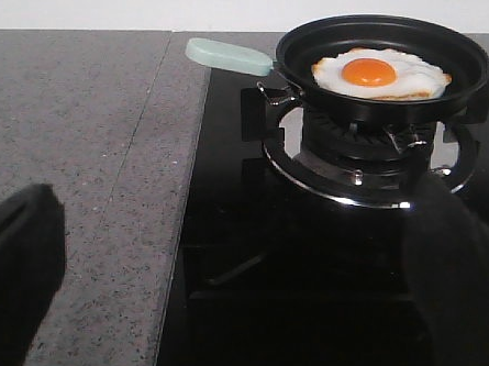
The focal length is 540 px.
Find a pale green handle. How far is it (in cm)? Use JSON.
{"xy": [213, 54], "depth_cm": 36.6}
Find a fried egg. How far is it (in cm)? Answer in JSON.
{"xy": [365, 74], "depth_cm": 42.8}
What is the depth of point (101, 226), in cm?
38.6
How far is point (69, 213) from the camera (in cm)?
39.8
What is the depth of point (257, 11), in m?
0.701
